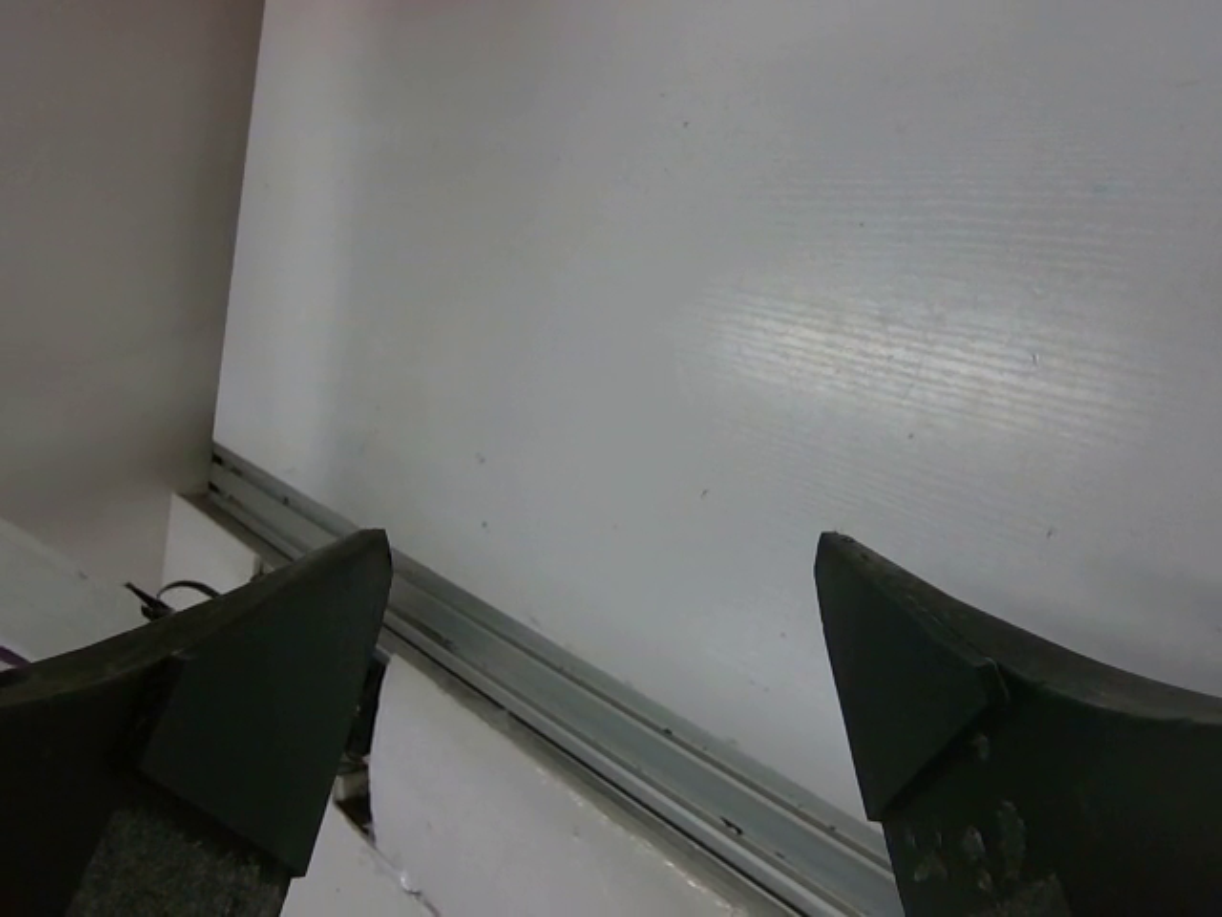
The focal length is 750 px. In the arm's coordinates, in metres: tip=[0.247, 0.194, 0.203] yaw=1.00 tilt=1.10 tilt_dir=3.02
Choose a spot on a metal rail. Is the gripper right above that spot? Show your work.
Metal rail: pixel (770, 830)
Going straight down, the gripper lands at: (930, 525)
Error right in the image ≈ -0.076 m
Error up in the image ≈ -0.139 m
Image right, in the arm's axes = (cos(yaw), sin(yaw)) = (cos(1.00), sin(1.00)) = (0.540, 0.841)
Image up, in the arm's axes = (-sin(yaw), cos(yaw)) = (-0.841, 0.540)
Move = error right × image right + error up × image up = -0.076 × (0.540, 0.841) + (-0.139) × (-0.841, 0.540) = (0.076, -0.139) m
Goal = tip + move = (0.247, 0.194) + (0.076, -0.139) = (0.323, 0.055) m
Distance to move = √(0.076² + (-0.139)²) = 0.158 m
Lined up (within 0.02 m)? 0.158 ≥ 0.02, so no
